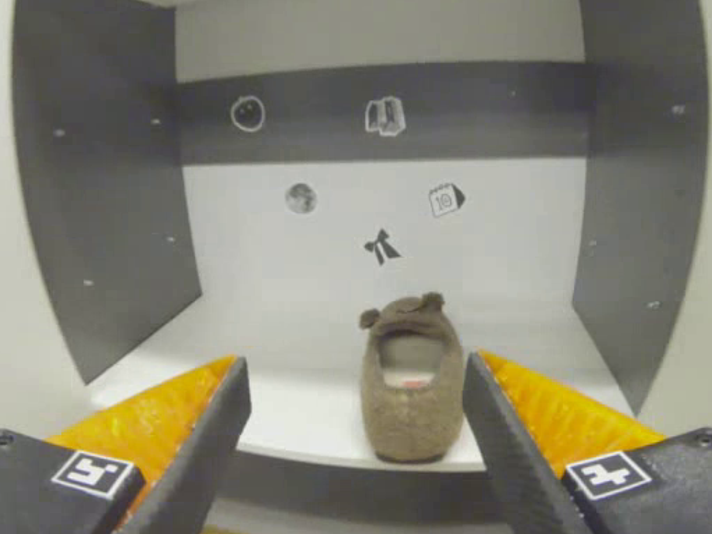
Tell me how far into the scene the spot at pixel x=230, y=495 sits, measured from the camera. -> Roughly 45 cm.
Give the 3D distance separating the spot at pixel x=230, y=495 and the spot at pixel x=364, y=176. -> Roughly 47 cm.
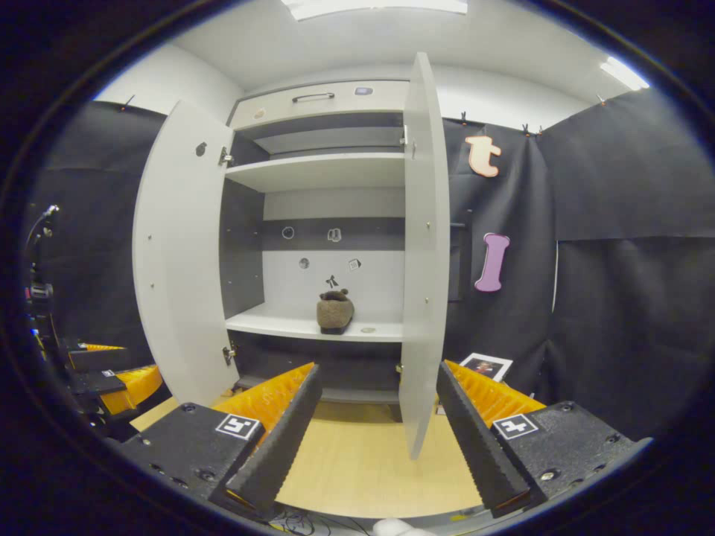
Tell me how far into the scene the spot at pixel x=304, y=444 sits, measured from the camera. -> Roughly 42 cm.
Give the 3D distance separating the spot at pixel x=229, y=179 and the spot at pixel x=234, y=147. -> Roughly 11 cm.
